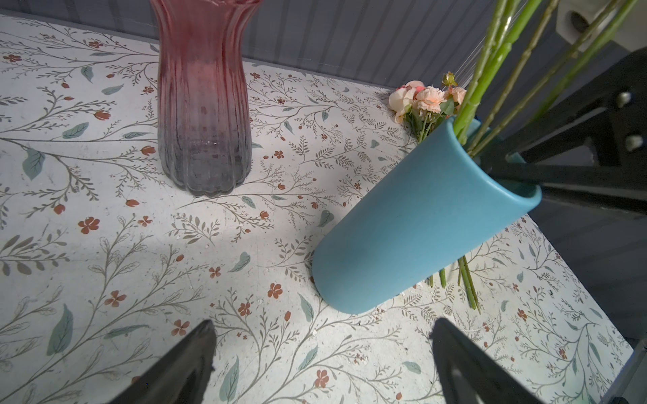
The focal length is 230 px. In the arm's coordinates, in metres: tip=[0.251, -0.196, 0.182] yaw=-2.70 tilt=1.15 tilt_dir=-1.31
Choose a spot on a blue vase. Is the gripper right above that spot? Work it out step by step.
Blue vase: pixel (421, 227)
Where the gripper would land: (262, 360)
Gap right in the picture: about 0.068 m
Gap up in the picture: about 0.059 m
Picture right, in the arm's axes = (cos(yaw), sin(yaw)) = (cos(-2.70), sin(-2.70)) = (-0.904, -0.427)
Picture up, in the arm's axes = (-sin(yaw), cos(yaw)) = (0.427, -0.904)
Move = gap right * picture right + gap up * picture up = 0.068 * (-0.904, -0.427) + 0.059 * (0.427, -0.904) = (-0.036, -0.082) m
New position = tip + move = (0.251, -0.196) + (-0.036, -0.082) = (0.215, -0.278) m
Distance to move = sqrt((-0.036)^2 + (-0.082)^2) = 0.090 m
Lined up (within 0.02 m)? 0.090 >= 0.02, so no
